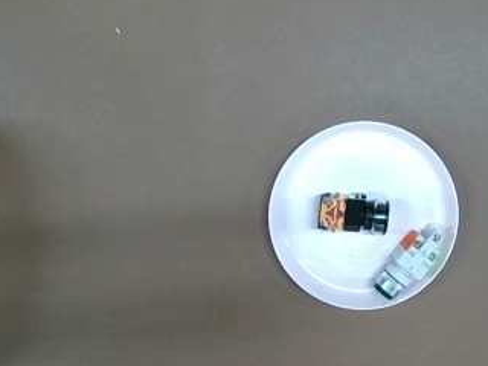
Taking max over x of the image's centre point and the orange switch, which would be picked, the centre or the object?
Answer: The object.
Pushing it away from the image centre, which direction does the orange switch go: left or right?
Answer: Right.
